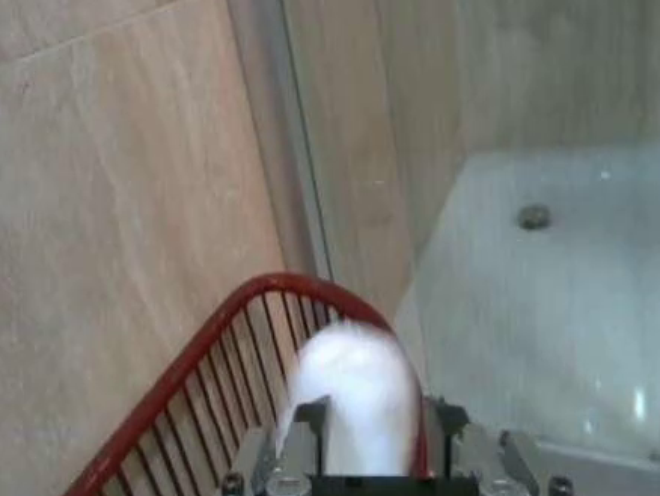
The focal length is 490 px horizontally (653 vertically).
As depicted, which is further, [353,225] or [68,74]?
[353,225]

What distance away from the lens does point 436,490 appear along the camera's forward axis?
0.424 ft

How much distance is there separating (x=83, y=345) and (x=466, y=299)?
1.132 ft

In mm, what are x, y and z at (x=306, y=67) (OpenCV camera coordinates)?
(-22, -131, 477)

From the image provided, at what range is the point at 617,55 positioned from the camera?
0.365 m

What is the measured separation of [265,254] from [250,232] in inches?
1.17

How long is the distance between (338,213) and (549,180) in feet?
0.685

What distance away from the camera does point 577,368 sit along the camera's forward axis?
470 millimetres

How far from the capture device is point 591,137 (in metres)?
0.393

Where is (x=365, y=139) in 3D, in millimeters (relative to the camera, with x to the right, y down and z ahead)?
(35, -79, 480)

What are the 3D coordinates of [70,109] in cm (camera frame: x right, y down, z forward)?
(-17.1, -6.8, 33.1)

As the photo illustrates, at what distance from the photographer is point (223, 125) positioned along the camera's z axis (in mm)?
454

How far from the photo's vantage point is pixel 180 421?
0.415m

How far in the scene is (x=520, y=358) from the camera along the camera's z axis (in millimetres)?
492

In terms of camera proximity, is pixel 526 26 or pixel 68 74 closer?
pixel 68 74

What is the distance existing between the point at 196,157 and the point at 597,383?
41.1 cm

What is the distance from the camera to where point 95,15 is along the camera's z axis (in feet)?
1.126

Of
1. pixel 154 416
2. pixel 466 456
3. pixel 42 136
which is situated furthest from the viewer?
pixel 154 416

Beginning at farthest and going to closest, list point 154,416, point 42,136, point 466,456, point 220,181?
point 220,181, point 154,416, point 42,136, point 466,456

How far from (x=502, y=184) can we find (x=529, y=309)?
10.2 centimetres

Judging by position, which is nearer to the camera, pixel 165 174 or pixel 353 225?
pixel 165 174

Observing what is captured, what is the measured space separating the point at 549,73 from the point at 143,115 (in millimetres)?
321

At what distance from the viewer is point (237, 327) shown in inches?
18.31
